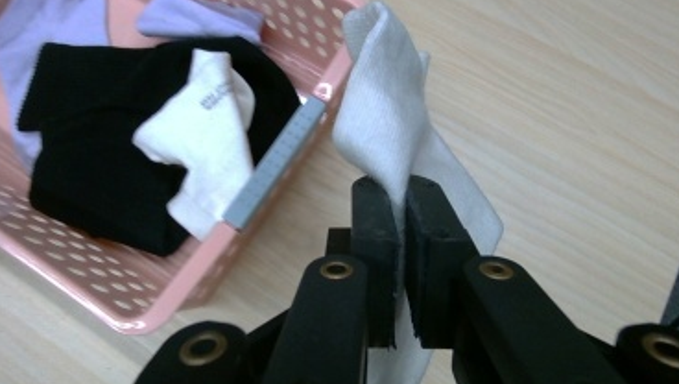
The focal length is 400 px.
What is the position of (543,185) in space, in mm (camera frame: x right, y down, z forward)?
(145, -5, 278)

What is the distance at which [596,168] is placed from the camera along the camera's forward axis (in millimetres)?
280

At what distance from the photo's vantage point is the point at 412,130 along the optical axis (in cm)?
10.4

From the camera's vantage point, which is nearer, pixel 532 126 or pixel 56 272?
pixel 56 272

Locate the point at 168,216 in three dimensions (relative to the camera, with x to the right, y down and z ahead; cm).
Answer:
(-10.9, 1.6, 26.3)

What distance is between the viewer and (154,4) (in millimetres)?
303

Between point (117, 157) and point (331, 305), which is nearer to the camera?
point (331, 305)

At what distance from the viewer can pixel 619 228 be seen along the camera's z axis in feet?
0.882

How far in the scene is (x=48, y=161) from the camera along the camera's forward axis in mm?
259

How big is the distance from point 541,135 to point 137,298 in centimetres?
28.3

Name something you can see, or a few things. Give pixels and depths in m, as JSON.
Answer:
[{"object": "black sock", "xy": [96, 159], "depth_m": 0.262}]

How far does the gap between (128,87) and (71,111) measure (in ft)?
0.150

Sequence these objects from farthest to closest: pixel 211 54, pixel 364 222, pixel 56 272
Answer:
pixel 211 54 > pixel 56 272 > pixel 364 222

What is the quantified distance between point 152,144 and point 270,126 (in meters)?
0.078

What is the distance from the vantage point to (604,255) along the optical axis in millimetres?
264

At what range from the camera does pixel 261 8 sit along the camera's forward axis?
0.924ft

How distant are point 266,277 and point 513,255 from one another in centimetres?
16.6

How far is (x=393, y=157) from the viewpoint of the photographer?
0.097m
